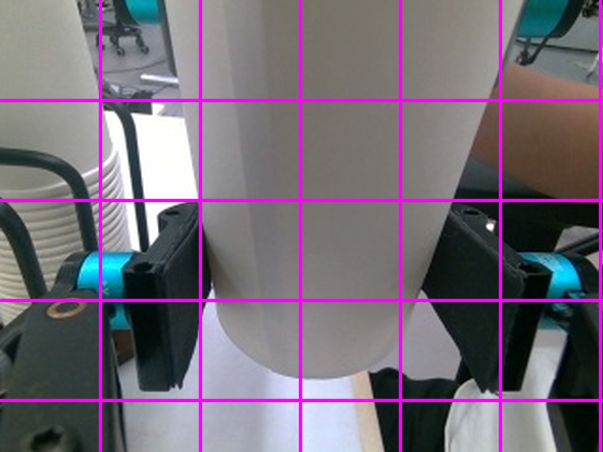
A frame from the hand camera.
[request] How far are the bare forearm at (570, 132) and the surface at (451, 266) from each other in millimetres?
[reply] 263
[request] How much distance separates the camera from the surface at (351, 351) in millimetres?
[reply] 94
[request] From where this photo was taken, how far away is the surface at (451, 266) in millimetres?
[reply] 94
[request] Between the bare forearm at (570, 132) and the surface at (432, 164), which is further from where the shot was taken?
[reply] bare forearm at (570, 132)
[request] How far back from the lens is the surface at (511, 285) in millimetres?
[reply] 75
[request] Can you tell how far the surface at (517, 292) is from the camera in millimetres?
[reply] 73
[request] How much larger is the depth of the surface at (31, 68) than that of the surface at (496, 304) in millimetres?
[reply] 68
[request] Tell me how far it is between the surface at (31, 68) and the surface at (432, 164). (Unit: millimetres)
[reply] 153
